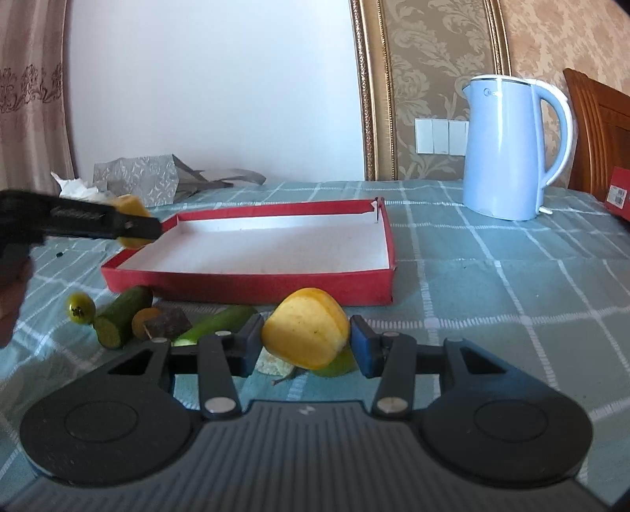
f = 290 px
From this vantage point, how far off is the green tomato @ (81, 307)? 23.0 cm
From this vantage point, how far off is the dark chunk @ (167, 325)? 19.4 cm
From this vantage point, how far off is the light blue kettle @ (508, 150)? 35.9 cm
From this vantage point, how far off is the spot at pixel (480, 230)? 36.2 cm
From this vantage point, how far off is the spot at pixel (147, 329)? 18.8 cm
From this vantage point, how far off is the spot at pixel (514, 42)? 50.2 cm
